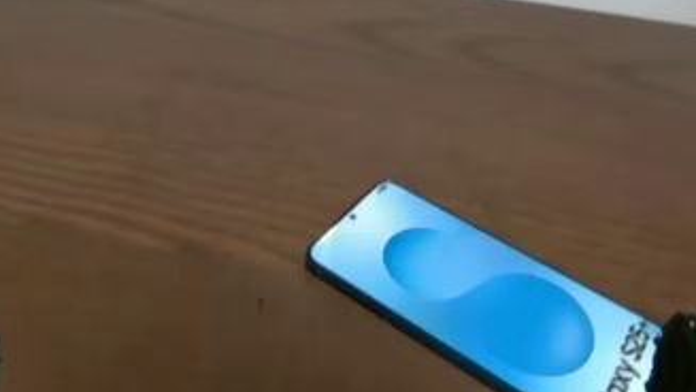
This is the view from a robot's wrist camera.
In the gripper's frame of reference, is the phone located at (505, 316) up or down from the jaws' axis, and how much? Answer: Down by 0.150 m.
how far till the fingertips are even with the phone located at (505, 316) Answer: 0.166 m.
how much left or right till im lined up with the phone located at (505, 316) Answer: Right by 0.080 m.
